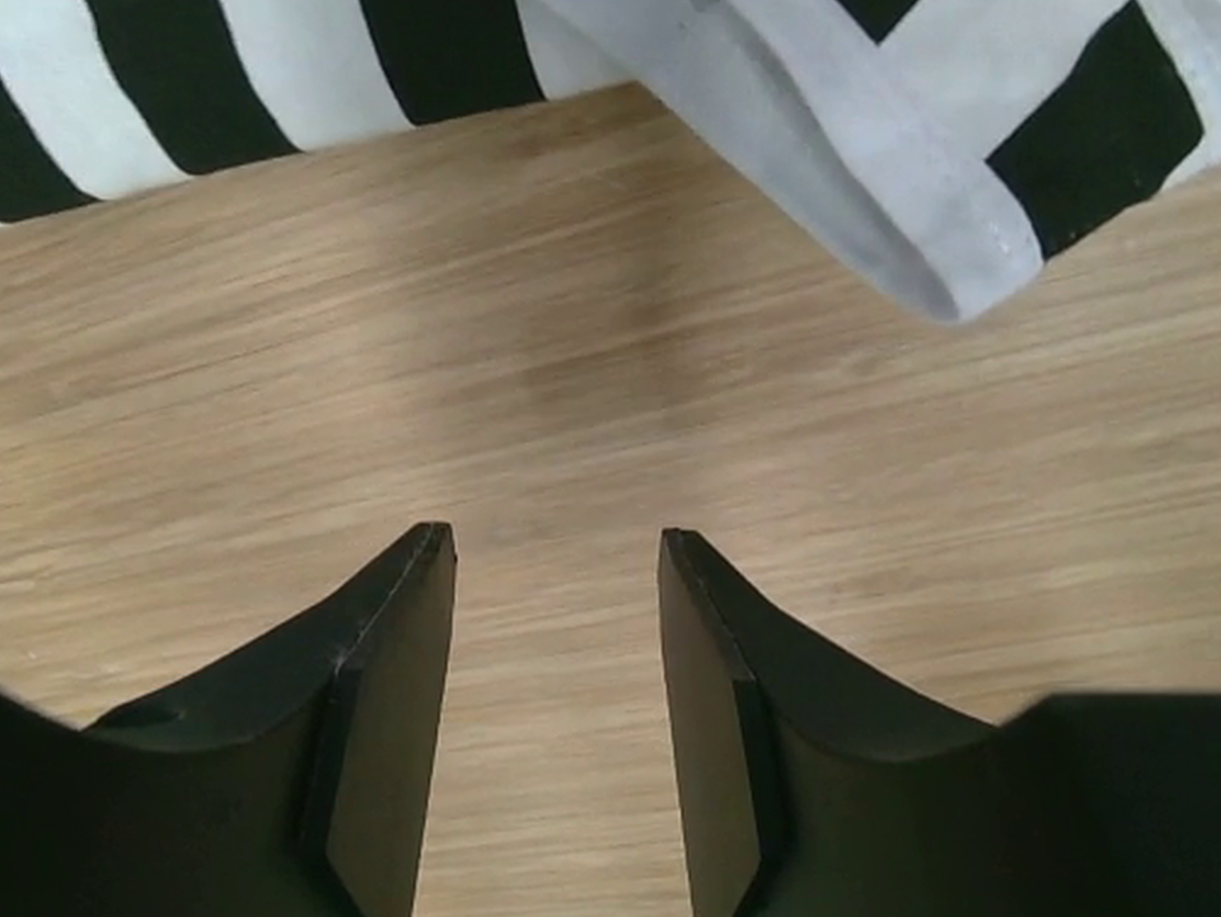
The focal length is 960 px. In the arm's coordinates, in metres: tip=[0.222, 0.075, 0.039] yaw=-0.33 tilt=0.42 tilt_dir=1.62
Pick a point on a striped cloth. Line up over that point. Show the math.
Striped cloth: at (961, 52)
Going straight down, the gripper lands at: (578, 458)
Error right in the picture ~ 0.049 m
Error up in the picture ~ 0.073 m
Picture right, in the arm's axes = (cos(yaw), sin(yaw)) = (cos(-0.33), sin(-0.33)) = (0.946, -0.324)
Picture up, in the arm's axes = (-sin(yaw), cos(yaw)) = (0.324, 0.946)
Move = error right * picture right + error up * picture up = 0.049 * (0.946, -0.324) + 0.073 * (0.324, 0.946) = (0.070, 0.053) m
Target = tip + move = (0.222, 0.075) + (0.070, 0.053) = (0.292, 0.128) m
Length of the move = sqrt(0.070**2 + 0.053**2) = 0.088 m
Lined up already (within 0.02 m)? 0.088 >= 0.02, so no
